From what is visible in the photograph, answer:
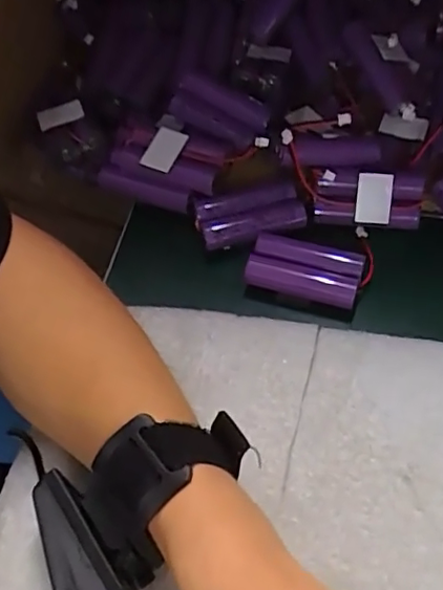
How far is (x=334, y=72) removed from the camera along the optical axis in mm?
413

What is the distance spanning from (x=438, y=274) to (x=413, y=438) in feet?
0.376

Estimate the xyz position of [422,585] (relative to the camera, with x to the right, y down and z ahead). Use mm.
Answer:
(86, 124, 258)

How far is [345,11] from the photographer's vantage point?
1.367 feet

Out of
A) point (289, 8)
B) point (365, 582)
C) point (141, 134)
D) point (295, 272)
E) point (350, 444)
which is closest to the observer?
point (365, 582)

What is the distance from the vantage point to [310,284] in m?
0.349

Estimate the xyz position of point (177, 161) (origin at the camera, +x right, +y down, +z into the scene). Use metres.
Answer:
(-0.028, -0.084, 0.386)

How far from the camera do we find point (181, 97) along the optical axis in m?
0.419

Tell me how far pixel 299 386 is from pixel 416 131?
201 mm

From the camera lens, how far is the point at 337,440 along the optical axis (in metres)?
0.298

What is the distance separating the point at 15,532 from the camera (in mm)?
288

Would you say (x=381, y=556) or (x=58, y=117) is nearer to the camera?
(x=381, y=556)

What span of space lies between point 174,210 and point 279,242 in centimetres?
7.7

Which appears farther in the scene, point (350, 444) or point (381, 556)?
point (350, 444)

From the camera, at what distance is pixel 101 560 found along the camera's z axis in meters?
0.240

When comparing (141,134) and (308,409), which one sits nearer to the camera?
(308,409)

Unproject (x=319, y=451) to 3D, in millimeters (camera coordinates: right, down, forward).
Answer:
(48, 76, 296)

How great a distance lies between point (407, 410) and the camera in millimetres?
302

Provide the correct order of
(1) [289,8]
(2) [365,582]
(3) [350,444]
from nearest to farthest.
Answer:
(2) [365,582], (3) [350,444], (1) [289,8]

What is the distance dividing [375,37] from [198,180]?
0.479ft

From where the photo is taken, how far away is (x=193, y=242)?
38.1 centimetres

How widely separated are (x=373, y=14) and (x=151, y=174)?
0.624 feet

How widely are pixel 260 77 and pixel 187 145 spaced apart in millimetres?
75
